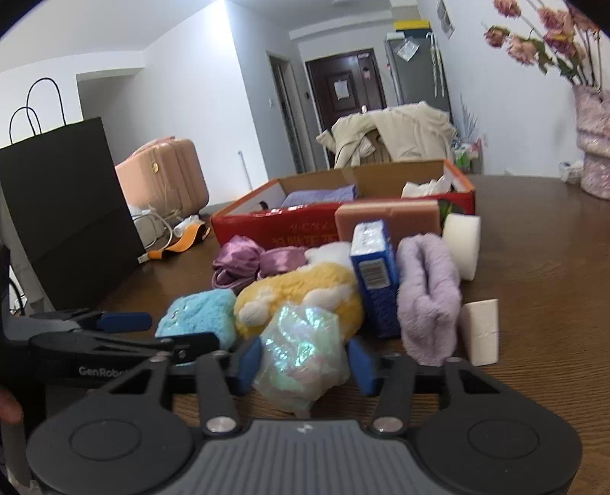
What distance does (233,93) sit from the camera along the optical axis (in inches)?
95.68

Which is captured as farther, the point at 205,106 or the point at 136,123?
the point at 136,123

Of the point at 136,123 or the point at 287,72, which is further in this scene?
the point at 287,72

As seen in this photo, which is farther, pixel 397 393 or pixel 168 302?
pixel 168 302

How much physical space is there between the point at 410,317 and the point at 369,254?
47mm

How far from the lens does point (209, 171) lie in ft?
9.868

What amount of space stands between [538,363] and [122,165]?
936 mm

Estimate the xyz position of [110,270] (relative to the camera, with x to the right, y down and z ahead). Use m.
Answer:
(-0.362, -0.008, 0.435)

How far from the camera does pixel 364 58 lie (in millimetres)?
3489

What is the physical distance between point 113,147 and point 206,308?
14.818 ft

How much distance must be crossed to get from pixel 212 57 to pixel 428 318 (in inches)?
130.60

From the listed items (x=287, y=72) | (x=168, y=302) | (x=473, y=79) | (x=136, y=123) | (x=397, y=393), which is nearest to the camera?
(x=397, y=393)

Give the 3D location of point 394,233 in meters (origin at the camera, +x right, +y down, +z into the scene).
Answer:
(0.083, -0.040, 0.258)

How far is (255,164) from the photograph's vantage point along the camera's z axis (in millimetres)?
2825

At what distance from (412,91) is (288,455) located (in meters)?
3.188

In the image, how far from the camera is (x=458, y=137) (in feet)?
7.100

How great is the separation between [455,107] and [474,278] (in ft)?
8.930

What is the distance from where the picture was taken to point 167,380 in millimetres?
77

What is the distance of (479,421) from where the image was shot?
0.167 ft

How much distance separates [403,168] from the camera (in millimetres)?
458

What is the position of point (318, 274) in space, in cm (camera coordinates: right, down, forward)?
(0.8, 0.0, 20.0)

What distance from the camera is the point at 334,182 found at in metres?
0.515

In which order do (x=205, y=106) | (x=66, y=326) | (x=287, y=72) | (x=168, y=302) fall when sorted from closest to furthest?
(x=66, y=326) → (x=168, y=302) → (x=205, y=106) → (x=287, y=72)
